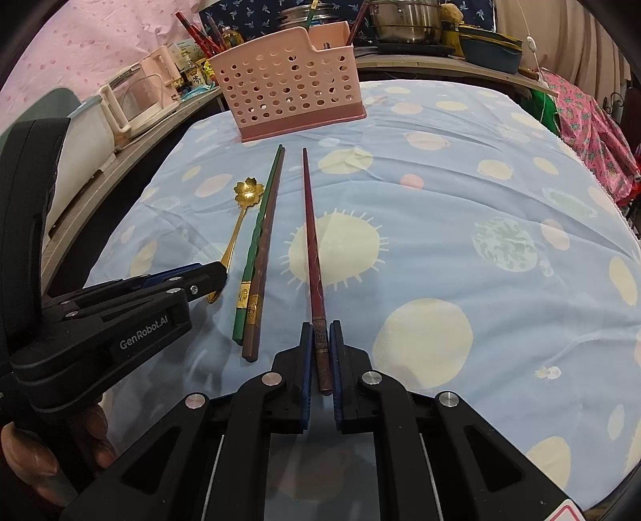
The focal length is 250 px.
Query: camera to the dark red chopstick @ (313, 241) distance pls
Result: 16.6 centimetres
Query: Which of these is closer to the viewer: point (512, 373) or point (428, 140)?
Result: point (512, 373)
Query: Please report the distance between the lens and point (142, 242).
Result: 23.2 centimetres
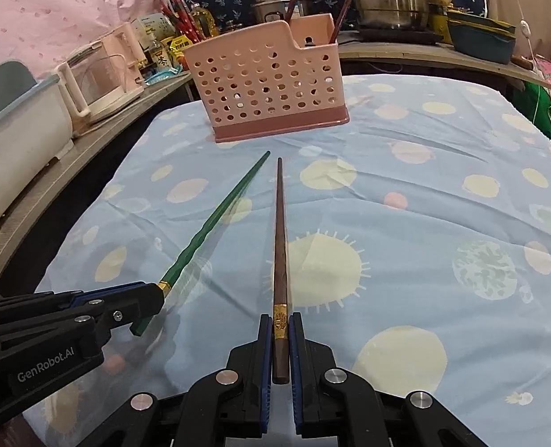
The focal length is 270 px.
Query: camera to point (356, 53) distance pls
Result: 59.5 centimetres
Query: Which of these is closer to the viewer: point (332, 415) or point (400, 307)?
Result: point (332, 415)
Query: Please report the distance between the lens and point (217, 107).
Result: 34.0 centimetres
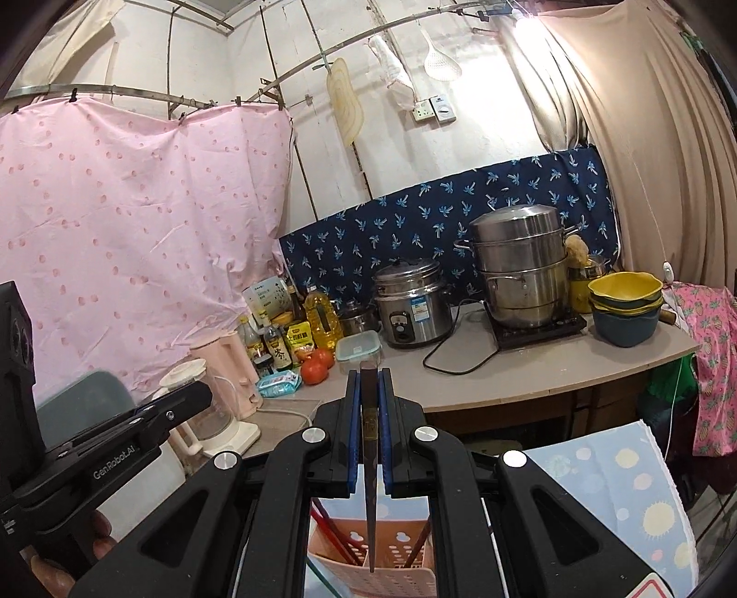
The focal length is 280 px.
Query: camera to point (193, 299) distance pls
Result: 80.8 centimetres
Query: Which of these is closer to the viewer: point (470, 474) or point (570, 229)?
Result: point (470, 474)
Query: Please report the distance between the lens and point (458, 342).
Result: 88.4 centimetres
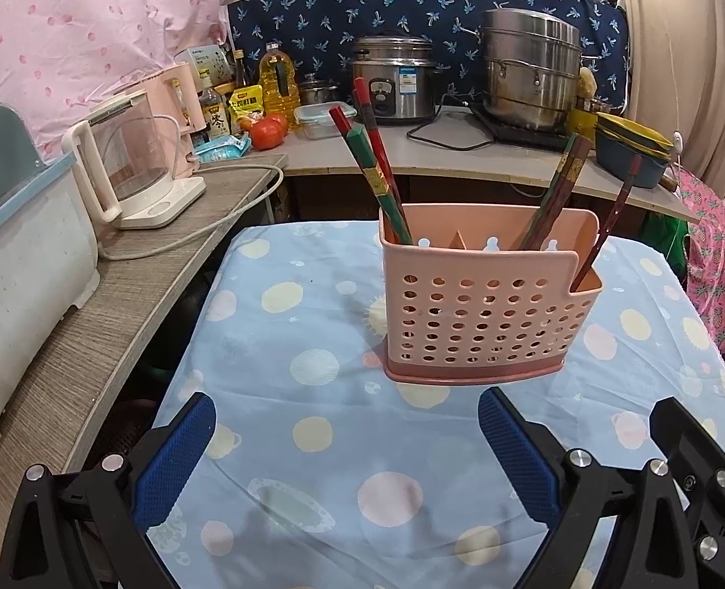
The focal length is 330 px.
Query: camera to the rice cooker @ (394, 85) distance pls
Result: 72.4 centimetres
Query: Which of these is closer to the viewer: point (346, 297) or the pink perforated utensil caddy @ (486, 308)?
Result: the pink perforated utensil caddy @ (486, 308)
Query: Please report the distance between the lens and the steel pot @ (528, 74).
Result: 56.8 centimetres
